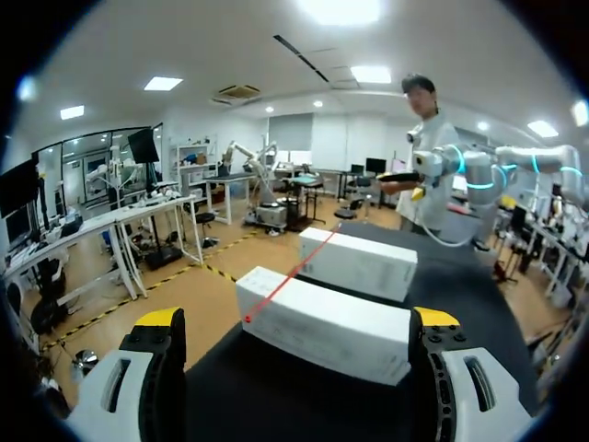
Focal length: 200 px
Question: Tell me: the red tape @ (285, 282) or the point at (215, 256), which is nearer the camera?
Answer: Closer: the red tape @ (285, 282)

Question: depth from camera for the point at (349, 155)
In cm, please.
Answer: The depth is 499.4 centimetres.

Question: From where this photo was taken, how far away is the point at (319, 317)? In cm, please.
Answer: That's 21.8 centimetres.

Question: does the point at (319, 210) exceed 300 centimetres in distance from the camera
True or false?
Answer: true

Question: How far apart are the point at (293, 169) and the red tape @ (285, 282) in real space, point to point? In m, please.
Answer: They're about 5.455 metres apart.

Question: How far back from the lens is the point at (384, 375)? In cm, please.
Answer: Estimated at 19.5 centimetres.

